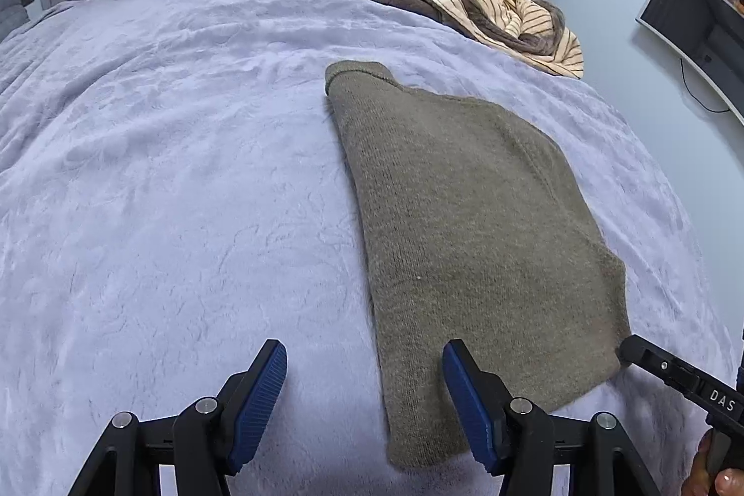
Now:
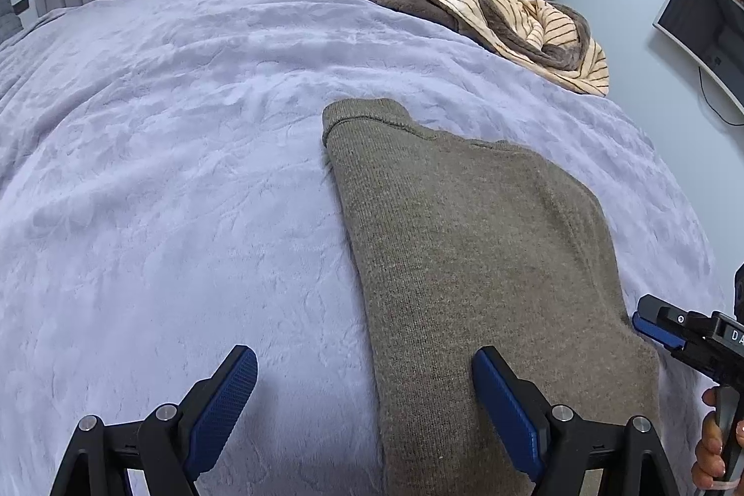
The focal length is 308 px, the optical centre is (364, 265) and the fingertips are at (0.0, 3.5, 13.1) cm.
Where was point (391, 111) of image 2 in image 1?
[379, 69]
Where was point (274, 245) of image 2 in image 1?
[285, 161]
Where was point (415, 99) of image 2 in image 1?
[399, 69]
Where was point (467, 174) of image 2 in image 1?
[438, 115]
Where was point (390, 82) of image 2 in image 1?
[379, 57]
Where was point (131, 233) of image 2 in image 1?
[162, 159]
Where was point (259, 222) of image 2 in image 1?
[273, 147]
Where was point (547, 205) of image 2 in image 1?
[506, 138]
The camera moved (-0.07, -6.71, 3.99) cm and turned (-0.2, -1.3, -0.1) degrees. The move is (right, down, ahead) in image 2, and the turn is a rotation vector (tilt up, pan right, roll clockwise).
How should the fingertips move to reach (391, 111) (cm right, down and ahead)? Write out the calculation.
In image 1: (379, 69)
Lens distortion: too large to triangulate
Estimated depth ≈ 19.4 cm
Right of the camera ≈ 1.9 cm
Down from the camera ≈ -10.7 cm
From the fingertips = (right, down, depth) - fingertips = (1.9, -10.7, 19.4) - (0.0, 3.5, 13.1) = (1.9, -14.2, 6.3) cm
Between the fingers? no
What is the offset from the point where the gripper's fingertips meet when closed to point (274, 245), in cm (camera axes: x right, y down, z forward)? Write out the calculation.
In image 1: (285, 161)
Lens distortion: too large to triangulate
Estimated depth ≈ 17.8 cm
Right of the camera = (x - centre x) × depth / focal length = (274 - 364) × 17.8 / 308 = -5.2 cm
Down from the camera = (y - centre y) × depth / focal length = (245 - 265) × 17.8 / 308 = -1.2 cm
From the fingertips = (right, down, depth) - fingertips = (-5.2, -1.2, 17.8) - (0.0, 3.5, 13.1) = (-5.2, -4.7, 4.7) cm
Between the fingers? no
